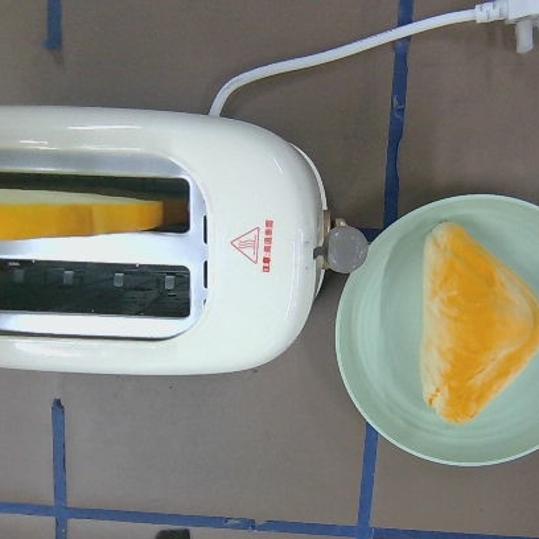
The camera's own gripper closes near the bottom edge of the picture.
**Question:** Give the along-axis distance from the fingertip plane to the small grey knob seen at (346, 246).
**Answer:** 16.5 centimetres

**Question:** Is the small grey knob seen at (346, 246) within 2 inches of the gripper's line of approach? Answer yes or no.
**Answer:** No

